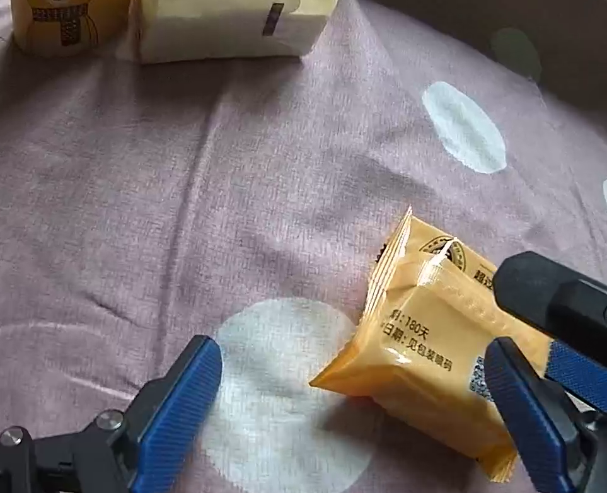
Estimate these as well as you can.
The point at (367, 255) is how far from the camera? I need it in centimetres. I'd say 15.1 centimetres.
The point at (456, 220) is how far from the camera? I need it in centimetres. I'd say 17.5 centimetres.
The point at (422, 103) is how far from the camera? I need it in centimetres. I'd say 20.6 centimetres.
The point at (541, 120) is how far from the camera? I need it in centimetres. I'd say 26.5 centimetres.
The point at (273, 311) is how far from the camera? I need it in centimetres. I'd say 12.9 centimetres.
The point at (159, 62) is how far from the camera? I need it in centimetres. I'd say 15.4 centimetres.
